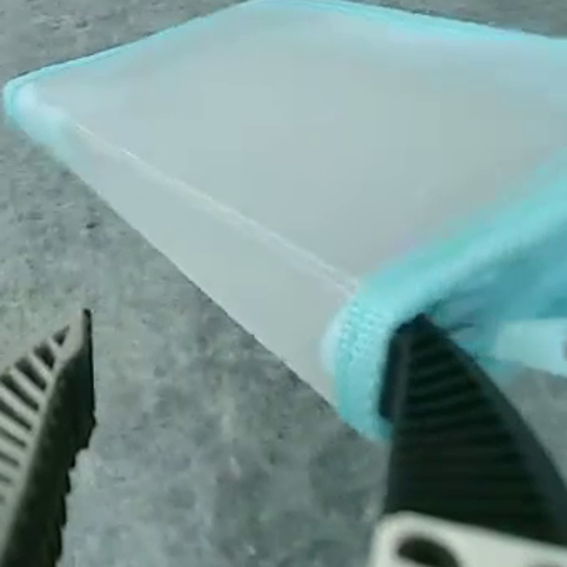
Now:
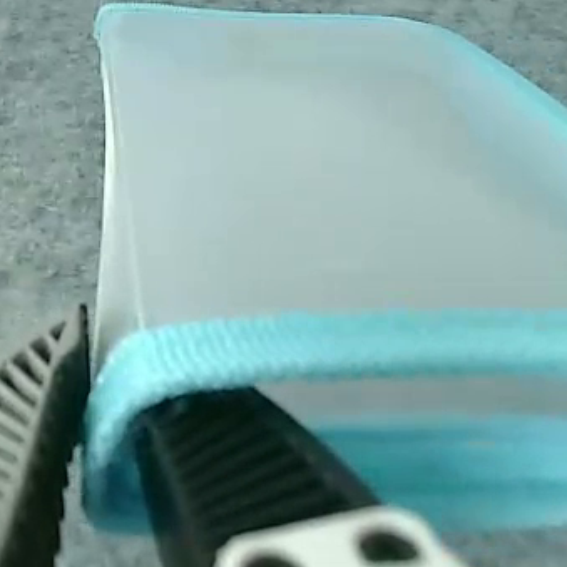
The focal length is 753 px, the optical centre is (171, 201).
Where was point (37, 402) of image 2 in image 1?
on the gripper
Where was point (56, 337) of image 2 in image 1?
on the gripper
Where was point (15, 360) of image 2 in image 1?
on the gripper
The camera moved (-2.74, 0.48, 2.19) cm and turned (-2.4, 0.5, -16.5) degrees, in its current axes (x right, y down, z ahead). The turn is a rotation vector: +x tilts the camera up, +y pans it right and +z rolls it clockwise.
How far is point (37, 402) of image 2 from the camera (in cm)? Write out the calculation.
Match in image 1: it moves with the camera, so can't triangulate
Depth by eye ~ 10.1 cm
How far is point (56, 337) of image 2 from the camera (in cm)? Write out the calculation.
Match in image 1: it moves with the camera, so can't triangulate
Depth by eye ~ 11.9 cm
